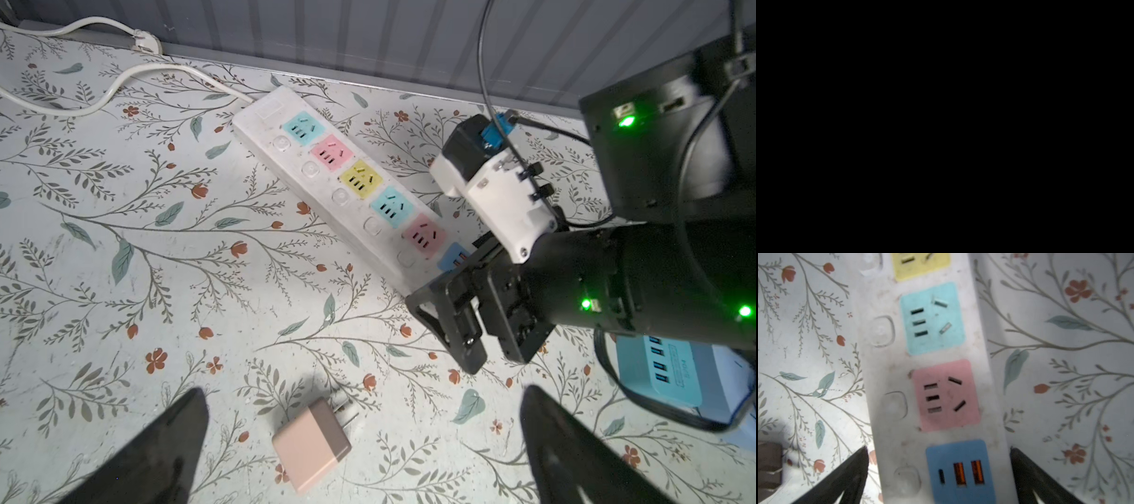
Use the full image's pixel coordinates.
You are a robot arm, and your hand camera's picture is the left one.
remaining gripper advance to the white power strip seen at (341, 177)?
Approximately 25 cm
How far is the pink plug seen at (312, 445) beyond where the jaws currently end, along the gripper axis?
Approximately 7 cm
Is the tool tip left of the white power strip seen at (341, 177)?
No
